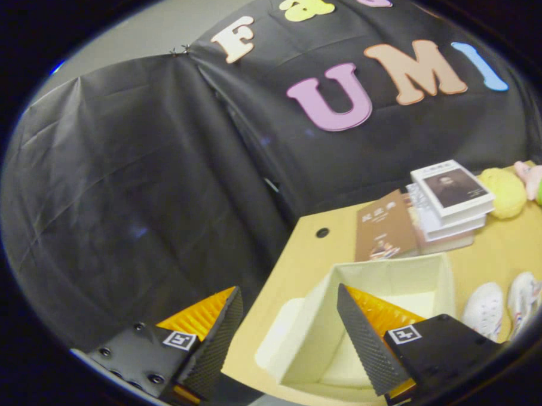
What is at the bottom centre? An open cream box
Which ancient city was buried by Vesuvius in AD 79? Pompeii was buried by the eruption of Vesuvius in AD 79.
Which is farther out, point (398,252) or the cream storage box seen at (380,277)? Format: JSON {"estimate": "point (398,252)"}
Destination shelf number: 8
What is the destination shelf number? The destination shelf number is 8.
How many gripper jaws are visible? Two
How far is the cream storage box seen at (380,277) to point (384,241)? Answer in cm. Format: JSON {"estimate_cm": 17.3}
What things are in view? Books, cream box, white shoes, plush toys, letters
